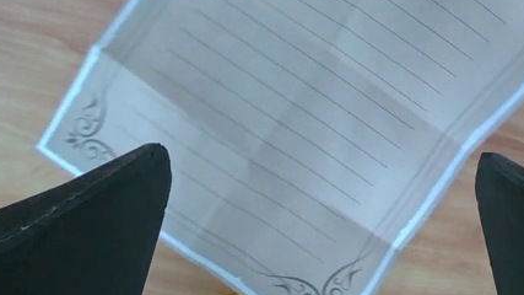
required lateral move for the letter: right
